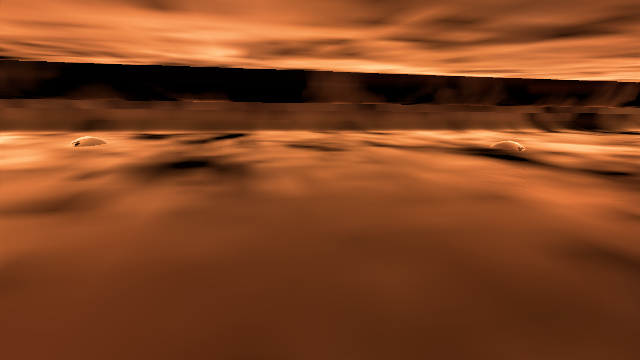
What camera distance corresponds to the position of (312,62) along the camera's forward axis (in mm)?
116

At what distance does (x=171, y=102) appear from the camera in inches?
6.51

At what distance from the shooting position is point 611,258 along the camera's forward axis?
0.124 ft

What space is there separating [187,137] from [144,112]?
0.131 feet

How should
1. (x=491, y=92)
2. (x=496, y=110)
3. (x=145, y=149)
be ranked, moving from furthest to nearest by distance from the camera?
(x=496, y=110) → (x=491, y=92) → (x=145, y=149)

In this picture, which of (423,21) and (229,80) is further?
(229,80)

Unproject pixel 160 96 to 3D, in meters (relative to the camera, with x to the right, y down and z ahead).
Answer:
(-0.067, -0.035, 0.145)

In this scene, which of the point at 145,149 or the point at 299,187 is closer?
the point at 299,187

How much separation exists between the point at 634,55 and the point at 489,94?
0.09 metres

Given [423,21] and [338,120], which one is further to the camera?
[338,120]

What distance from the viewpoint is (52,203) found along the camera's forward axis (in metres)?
0.05

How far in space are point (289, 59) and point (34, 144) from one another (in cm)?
8.8

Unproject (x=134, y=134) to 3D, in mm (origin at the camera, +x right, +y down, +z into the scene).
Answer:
(-79, -19, 148)

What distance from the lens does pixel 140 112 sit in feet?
0.54

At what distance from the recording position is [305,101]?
6.35 inches

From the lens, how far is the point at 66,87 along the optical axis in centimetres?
13.5

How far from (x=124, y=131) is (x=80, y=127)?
20mm

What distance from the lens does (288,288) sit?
1.21 inches

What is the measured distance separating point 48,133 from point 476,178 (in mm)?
165

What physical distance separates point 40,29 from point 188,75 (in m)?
0.08

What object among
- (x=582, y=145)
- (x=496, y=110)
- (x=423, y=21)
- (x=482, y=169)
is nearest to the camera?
(x=423, y=21)

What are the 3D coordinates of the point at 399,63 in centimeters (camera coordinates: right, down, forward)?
(2.6, -3.8, 11.4)

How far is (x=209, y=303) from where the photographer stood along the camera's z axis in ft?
0.09
